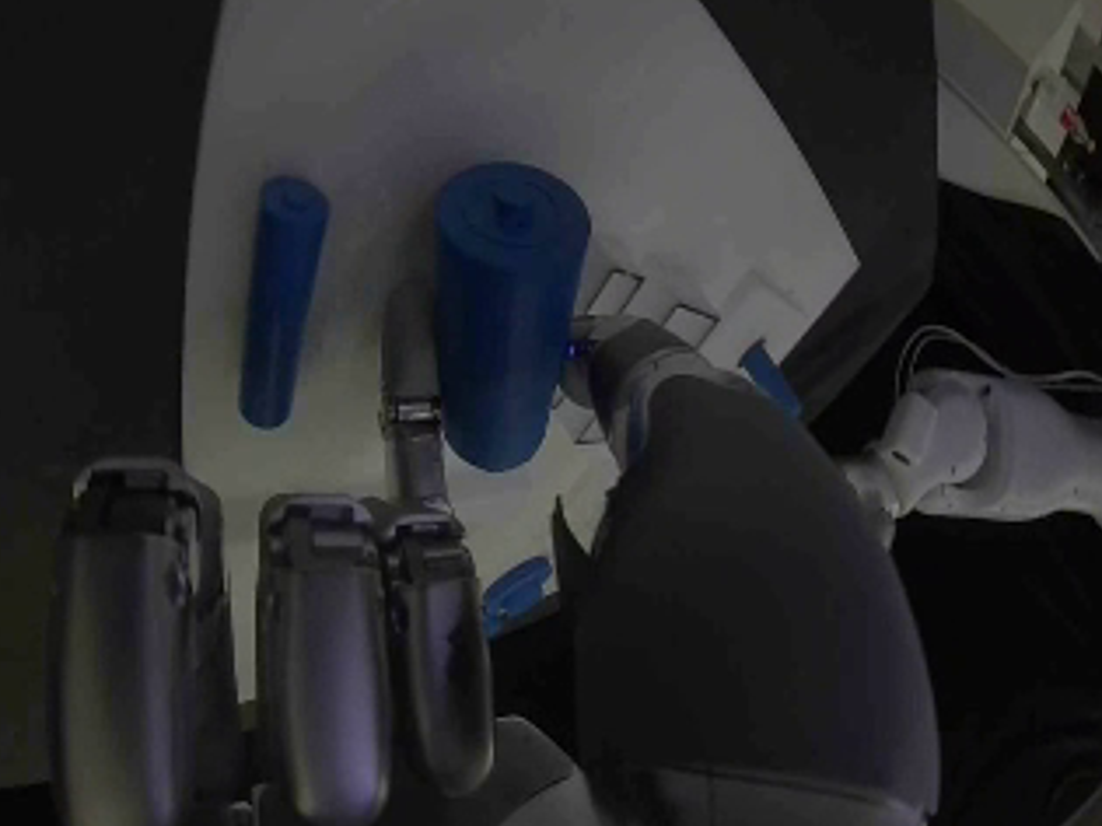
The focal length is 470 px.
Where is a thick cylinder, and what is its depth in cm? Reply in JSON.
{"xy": [292, 208], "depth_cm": 8.1}
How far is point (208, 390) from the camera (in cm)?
11.4
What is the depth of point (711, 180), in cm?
14.1
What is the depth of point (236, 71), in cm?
6.8
